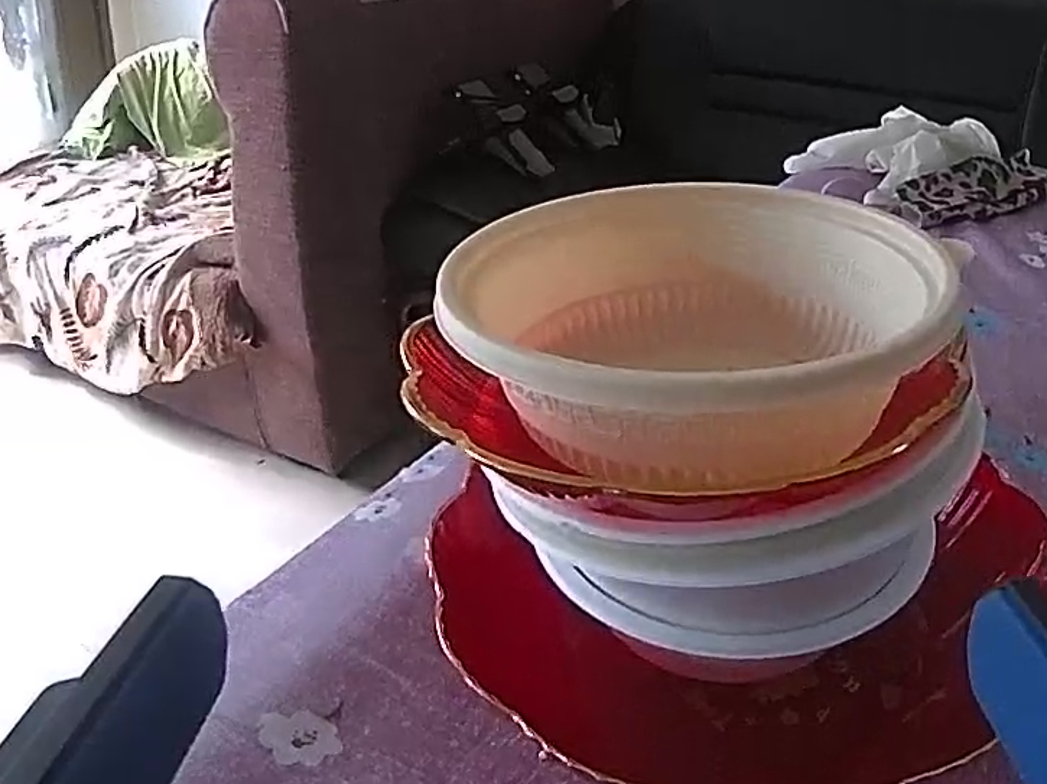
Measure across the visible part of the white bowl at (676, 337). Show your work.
Actual size ≈ 12.2 cm
Opposite edges: (446, 338), (950, 338)
Size in pixels = 950 - 446 = 504 px
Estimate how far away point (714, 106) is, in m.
1.70
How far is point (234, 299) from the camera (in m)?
1.49
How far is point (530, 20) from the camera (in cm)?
167.7
